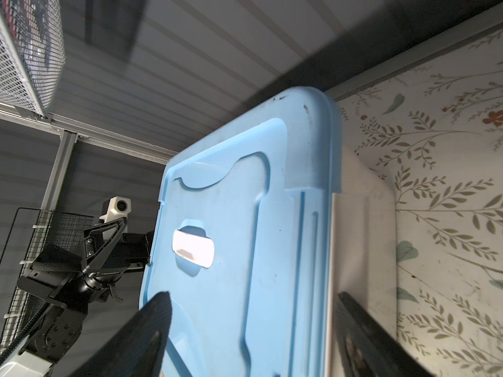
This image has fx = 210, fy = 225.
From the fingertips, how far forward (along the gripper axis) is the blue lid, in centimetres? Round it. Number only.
8
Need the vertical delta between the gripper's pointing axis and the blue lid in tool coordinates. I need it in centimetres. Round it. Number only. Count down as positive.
-1
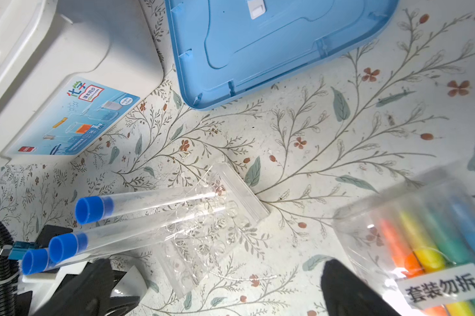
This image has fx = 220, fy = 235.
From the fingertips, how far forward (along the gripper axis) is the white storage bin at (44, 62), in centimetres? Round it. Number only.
17
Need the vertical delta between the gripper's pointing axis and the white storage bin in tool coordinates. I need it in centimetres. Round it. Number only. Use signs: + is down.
-6
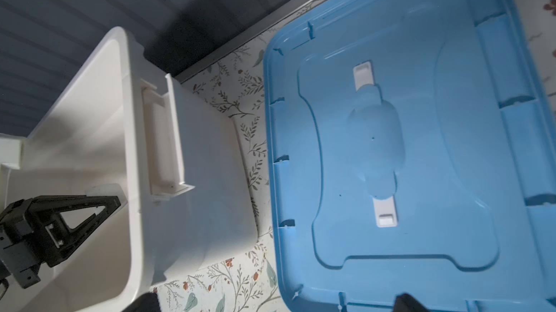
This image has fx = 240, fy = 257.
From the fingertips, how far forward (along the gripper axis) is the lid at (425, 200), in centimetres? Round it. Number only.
12
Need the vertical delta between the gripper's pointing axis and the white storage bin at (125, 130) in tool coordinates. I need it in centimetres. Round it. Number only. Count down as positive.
-3
